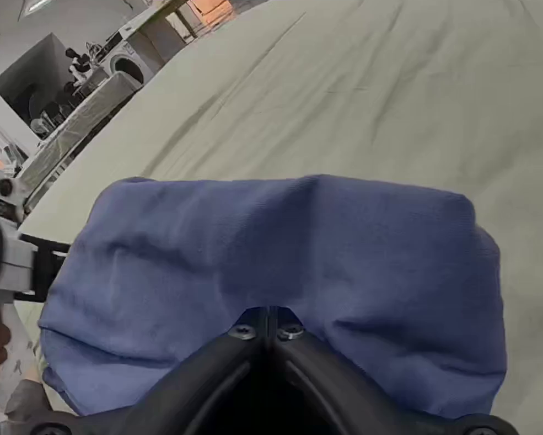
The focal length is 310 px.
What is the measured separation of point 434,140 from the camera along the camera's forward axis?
16.5 cm

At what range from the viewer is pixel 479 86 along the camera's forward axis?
166 millimetres

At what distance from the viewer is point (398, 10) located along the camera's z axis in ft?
1.004

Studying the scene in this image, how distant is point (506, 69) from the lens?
16.0 centimetres

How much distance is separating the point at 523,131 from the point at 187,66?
2.916 feet

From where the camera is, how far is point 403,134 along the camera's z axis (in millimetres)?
182

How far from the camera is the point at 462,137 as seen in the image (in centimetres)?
15.4

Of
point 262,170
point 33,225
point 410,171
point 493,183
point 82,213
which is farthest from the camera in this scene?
point 33,225

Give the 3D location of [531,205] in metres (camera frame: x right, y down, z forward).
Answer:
(0.118, -0.001, 0.110)

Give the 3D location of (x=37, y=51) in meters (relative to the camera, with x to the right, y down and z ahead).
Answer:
(-5.316, -3.535, 5.021)

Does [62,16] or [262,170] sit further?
[62,16]

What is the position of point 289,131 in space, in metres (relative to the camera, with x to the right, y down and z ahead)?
(0.016, -0.072, 0.256)

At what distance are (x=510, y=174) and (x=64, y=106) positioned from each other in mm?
7844

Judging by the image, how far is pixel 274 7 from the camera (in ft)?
2.518

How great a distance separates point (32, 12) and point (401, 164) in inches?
329.03

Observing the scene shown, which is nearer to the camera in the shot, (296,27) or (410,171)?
(410,171)

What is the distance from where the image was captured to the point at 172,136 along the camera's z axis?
418 mm

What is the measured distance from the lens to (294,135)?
0.249 metres

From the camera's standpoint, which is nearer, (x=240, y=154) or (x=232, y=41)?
(x=240, y=154)

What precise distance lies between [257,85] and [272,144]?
0.155 metres

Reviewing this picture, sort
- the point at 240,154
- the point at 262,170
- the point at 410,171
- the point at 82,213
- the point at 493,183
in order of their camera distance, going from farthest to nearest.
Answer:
the point at 82,213 → the point at 240,154 → the point at 262,170 → the point at 410,171 → the point at 493,183

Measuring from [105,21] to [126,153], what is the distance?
7.968m

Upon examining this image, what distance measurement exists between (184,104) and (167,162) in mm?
193
